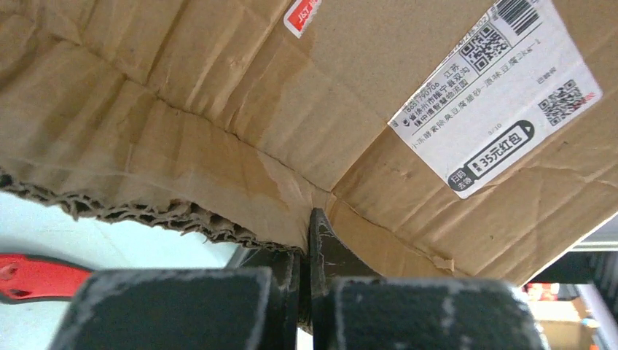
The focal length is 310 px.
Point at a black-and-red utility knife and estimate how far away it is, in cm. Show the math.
Pixel: (39, 278)
Endpoints: (45, 257), (45, 300)
Size in pixels = 300 - 257 = 43 px
Real size: about 3.7 cm
Depth = focal length * real size / size in pixels = 310 * 3.7 / 43 = 26.7 cm
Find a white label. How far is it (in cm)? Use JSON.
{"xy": [511, 85], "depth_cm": 14.4}
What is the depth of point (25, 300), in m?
0.262
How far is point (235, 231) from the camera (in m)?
0.102
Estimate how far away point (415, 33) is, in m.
0.134
